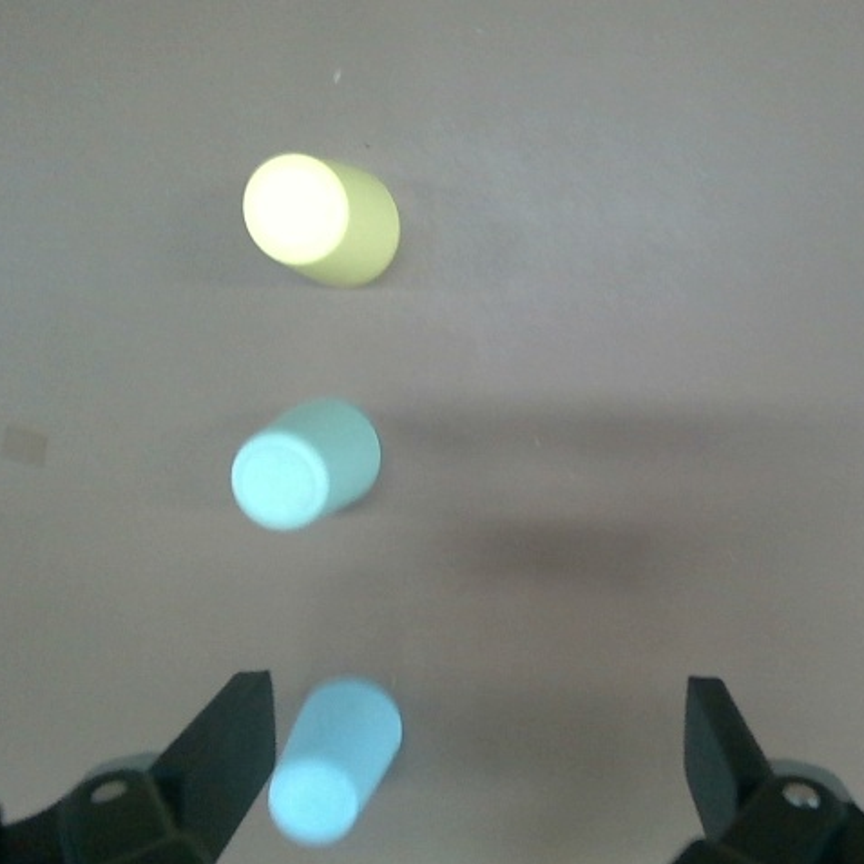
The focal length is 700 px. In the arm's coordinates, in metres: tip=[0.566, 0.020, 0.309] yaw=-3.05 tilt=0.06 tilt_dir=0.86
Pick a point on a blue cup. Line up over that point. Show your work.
Blue cup: at (332, 761)
Spot straight below the gripper: (531, 454)
Offset right in the image ≈ -0.120 m
Offset up in the image ≈ -0.174 m
Image right, in the arm's axes = (cos(yaw), sin(yaw)) = (cos(-3.05), sin(-3.05)) = (-0.996, -0.091)
Image up, in the arm's axes = (-sin(yaw), cos(yaw)) = (0.091, -0.996)
Move = offset right × image right + offset up × image up = -0.120 × (-0.996, -0.091) + (-0.174) × (0.091, -0.996) = (0.104, 0.184) m
Target = tip + move = (0.566, 0.020) + (0.104, 0.184) = (0.670, 0.204) m
Length of the move = √(0.104² + 0.184²) = 0.211 m
Already lined up (within 0.02 m)? 0.211 ≥ 0.02, so no
